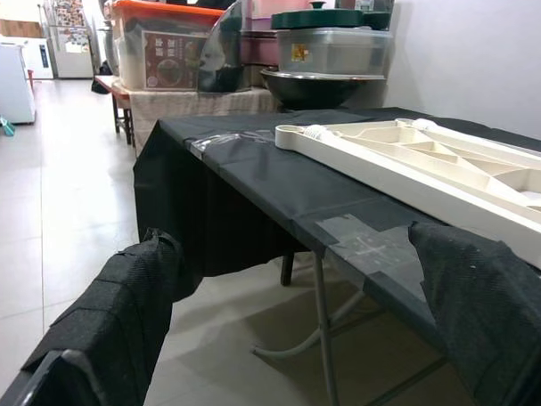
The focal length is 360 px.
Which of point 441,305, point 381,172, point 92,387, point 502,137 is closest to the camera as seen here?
point 92,387

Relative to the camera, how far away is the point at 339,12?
114.7 cm

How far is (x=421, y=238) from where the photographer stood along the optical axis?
9.9 cm

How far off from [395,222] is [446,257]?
0.377m

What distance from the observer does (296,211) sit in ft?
1.504

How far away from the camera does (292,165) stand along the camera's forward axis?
24.57 inches

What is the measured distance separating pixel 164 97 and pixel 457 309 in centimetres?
134.9

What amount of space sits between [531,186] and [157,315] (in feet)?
2.168

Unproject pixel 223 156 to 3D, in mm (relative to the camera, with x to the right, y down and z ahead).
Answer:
(-81, -82, 637)

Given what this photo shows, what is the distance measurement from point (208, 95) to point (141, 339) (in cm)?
137.9

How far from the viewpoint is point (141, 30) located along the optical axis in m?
1.227

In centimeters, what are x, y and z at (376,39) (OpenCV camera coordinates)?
(35.6, -54.6, 120.6)

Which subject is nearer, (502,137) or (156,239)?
(156,239)

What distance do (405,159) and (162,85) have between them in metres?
0.995

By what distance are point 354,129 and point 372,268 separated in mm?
476

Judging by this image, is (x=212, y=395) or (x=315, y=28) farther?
(x=315, y=28)

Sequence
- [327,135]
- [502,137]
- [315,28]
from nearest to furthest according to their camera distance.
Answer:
[327,135]
[502,137]
[315,28]

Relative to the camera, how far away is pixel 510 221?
381 mm

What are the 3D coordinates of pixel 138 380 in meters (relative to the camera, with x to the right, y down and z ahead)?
(-0.028, 0.037, 0.076)

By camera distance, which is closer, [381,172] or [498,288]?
[498,288]

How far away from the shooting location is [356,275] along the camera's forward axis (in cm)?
35.2

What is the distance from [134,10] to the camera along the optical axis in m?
1.200

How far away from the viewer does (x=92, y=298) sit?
0.235 feet
